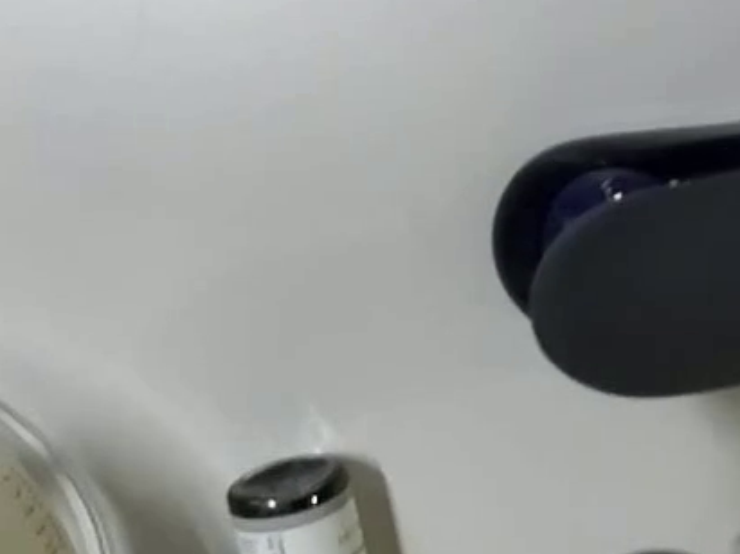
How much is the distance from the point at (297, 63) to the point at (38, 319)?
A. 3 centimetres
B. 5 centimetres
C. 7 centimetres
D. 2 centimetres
C

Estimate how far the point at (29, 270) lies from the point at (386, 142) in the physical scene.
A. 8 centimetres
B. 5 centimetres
A

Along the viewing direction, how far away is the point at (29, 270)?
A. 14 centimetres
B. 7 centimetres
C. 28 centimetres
C

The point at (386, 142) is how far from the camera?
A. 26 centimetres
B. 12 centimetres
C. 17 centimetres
A

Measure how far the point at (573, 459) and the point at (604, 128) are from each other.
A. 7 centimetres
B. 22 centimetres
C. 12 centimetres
A

